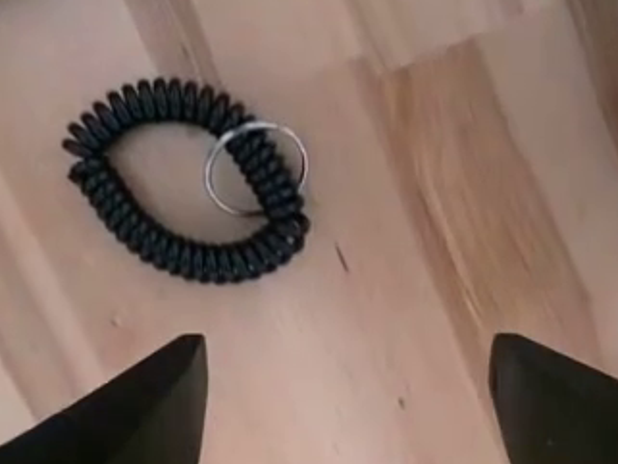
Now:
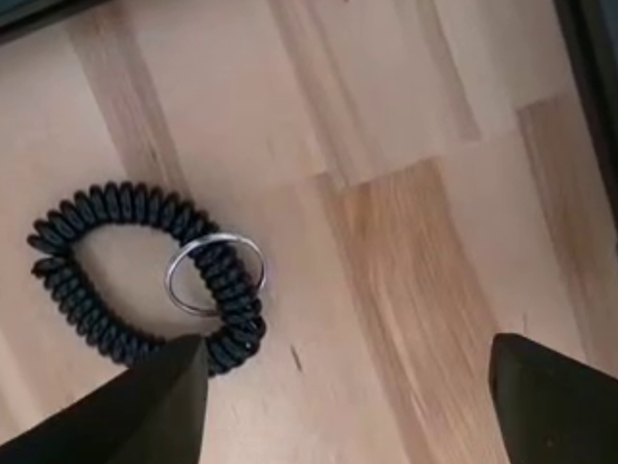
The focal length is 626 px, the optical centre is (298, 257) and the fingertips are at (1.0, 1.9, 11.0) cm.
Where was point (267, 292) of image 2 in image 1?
[308, 185]
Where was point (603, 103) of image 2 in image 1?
out of view
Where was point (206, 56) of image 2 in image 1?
out of view
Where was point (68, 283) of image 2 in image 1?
[104, 187]
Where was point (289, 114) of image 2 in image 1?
out of view
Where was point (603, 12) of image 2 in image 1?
out of view
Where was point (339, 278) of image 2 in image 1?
[383, 169]
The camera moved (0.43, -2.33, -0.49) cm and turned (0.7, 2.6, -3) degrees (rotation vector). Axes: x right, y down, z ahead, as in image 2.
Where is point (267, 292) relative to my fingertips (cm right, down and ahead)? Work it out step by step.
In image 1: (308, 185)
Lens distortion: small
With the camera's turn undone = (308, 185) rotated by (-0.7, -2.6, 3) degrees = (283, 193)
Shift in y = 193 - 292 = -99 px
Pixels from centre = 193 - 257 = -64 px
Depth = (focal length · move down - pixels from centre · move ahead) / shift = (626 · (-2.33) - (-64) · (-0.49)) / (-99) = (-1458.58 - 31.36) / (-99) = -1489.94 / (-99) = 15.0 cm
Right of the camera = (x - centre x) · depth / focal length = (267 - 298) · 15.0 / 626 = -0.7 cm
Down from the camera = (y - centre y) · depth / focal length = (292 - 257) · 15.0 / 626 = 0.8 cm
From the fingertips = (right, down, depth) - fingertips = (-0.7, 0.8, 15.0) - (1.0, 1.9, 11.0) = (-1.7, -1.1, 4.0) cm
Between the fingers? no
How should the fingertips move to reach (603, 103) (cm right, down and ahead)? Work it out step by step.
In image 1: out of view, so can't triangulate
Depth by eye ≈ 14.0 cm
Right of the camera = (x - centre x) · depth / focal length = (603 - 298) · 14.0 / 626 = 6.8 cm
Down from the camera = (y - centre y) · depth / focal length = (103 - 257) · 14.0 / 626 = -3.4 cm
From the fingertips = (right, down, depth) - fingertips = (6.8, -3.4, 14.0) - (1.0, 1.9, 11.0) = (5.8, -5.3, 3.0) cm
Between the fingers? no
